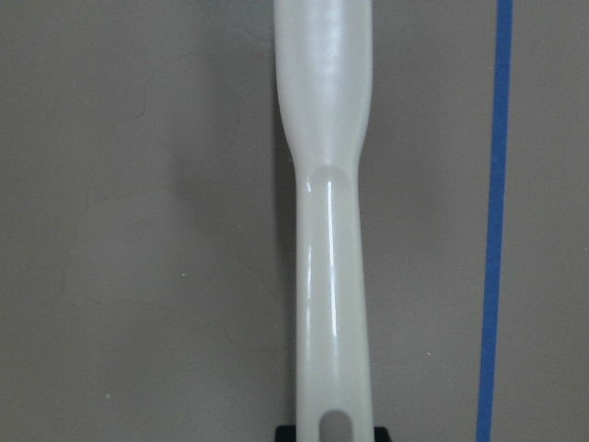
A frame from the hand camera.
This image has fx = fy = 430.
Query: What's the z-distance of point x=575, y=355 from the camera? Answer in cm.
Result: 29.2 cm
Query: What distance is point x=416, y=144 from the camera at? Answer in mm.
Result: 277 mm
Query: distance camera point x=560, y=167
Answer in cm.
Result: 28.0 cm
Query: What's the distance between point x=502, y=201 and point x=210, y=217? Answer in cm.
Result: 19.3 cm
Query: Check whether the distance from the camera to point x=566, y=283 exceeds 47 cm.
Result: no
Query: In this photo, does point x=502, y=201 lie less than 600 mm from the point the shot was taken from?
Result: yes
